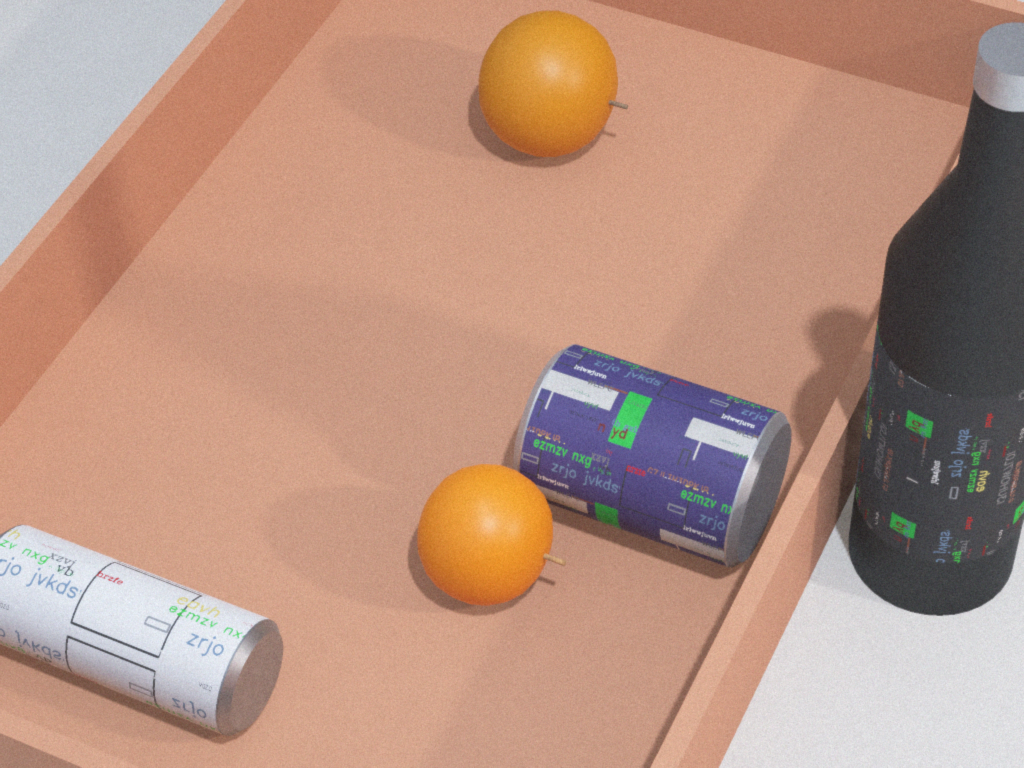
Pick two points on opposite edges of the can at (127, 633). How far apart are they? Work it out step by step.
True size ≈ 5.2 cm
Edge pixels: (107, 687), (151, 573)
Size in the image = √((151 - 107)² + (687 - 573)²) = 122 px
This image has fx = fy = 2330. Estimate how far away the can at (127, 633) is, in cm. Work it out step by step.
Depth = focal length · true size / size in the image = 2330 · 5.2 / 122 = 99.3 cm
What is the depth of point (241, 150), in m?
1.260
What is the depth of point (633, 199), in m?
1.227
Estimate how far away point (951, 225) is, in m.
0.898
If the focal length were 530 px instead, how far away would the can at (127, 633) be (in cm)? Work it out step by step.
Depth = focal length · true size / size in the image = 530 · 5.2 / 122 = 22.6 cm
